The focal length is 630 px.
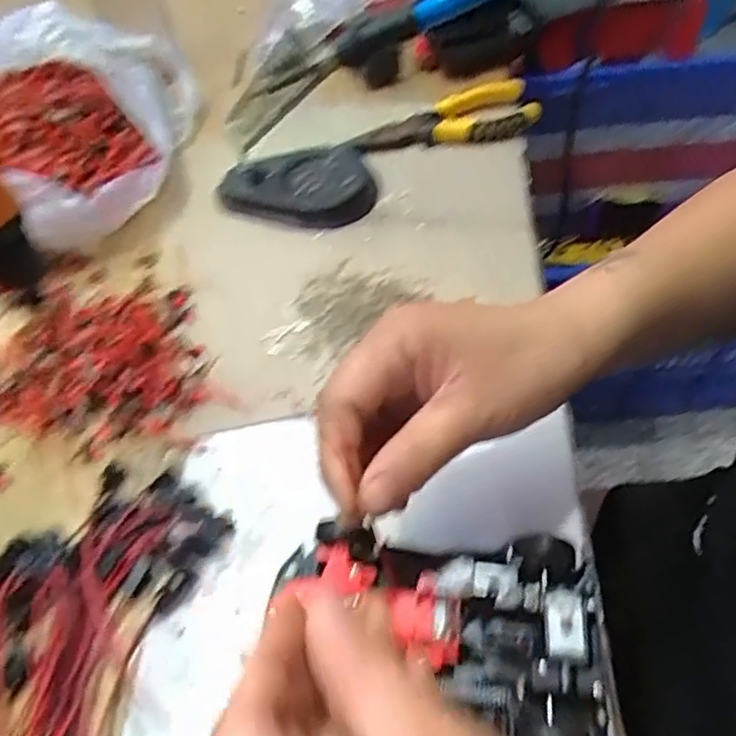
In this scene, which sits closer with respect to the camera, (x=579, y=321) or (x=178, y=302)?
(x=579, y=321)

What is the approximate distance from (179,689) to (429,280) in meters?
0.270

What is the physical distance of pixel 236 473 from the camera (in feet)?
1.127

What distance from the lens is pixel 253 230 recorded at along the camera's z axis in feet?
1.480

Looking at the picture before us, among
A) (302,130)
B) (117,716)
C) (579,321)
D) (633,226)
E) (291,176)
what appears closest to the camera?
(579,321)

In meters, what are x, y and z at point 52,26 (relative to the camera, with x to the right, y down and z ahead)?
(-0.236, -0.256, 0.473)

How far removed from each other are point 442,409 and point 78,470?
0.228 meters

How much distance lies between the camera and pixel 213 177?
0.506m

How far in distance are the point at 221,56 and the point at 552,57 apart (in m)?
0.610

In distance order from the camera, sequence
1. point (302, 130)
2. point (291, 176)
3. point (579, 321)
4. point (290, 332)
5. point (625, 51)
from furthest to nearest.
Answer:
1. point (625, 51)
2. point (302, 130)
3. point (291, 176)
4. point (290, 332)
5. point (579, 321)

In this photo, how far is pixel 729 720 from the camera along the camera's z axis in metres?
0.315

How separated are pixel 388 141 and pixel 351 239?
0.106 m

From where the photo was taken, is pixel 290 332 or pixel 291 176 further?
pixel 291 176

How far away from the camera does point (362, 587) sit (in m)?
0.282

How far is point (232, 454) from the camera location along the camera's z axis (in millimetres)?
351

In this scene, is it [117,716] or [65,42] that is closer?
[117,716]

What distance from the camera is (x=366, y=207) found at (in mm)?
459

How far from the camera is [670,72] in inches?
44.40

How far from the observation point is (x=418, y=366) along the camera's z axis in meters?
0.237

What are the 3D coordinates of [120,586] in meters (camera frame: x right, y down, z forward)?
(-0.121, 0.107, 0.309)

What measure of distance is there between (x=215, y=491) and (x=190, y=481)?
0.015 meters

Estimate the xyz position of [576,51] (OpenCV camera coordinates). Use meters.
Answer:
(0.355, -0.540, 1.077)

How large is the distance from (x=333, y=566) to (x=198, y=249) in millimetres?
261
